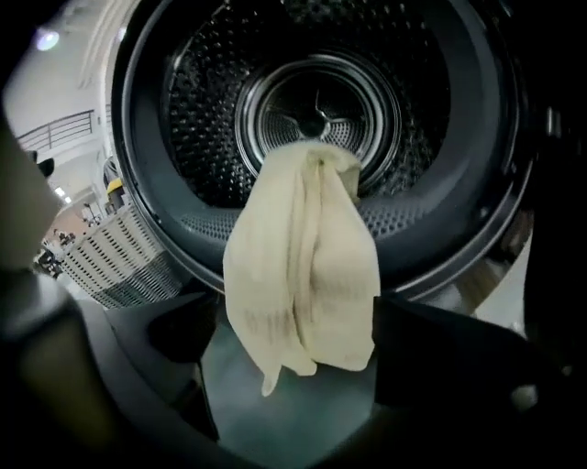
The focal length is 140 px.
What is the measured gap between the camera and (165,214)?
0.168 m

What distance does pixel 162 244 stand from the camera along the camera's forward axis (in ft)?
0.622

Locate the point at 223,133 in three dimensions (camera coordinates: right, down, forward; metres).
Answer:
(-0.217, -0.308, 0.367)

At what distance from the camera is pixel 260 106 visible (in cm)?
38.1

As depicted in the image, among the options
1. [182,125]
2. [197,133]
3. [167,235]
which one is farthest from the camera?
[197,133]

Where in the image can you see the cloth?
[303, 257]

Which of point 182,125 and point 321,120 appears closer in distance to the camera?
point 182,125

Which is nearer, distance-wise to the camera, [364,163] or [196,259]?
[196,259]

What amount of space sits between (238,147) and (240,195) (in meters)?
0.192

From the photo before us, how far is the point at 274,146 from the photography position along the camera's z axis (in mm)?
451

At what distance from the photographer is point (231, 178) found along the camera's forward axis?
404 mm

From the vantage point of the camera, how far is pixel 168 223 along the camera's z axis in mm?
173

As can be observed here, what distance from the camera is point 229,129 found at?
1.271ft

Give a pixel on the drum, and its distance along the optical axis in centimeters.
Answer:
(313,110), 36.6 centimeters

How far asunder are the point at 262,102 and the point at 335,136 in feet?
0.906

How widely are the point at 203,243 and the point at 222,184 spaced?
0.253 meters

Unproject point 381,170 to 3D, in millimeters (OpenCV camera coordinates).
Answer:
(295, -193, 390)

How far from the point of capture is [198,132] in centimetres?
28.4

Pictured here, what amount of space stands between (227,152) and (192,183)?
189mm
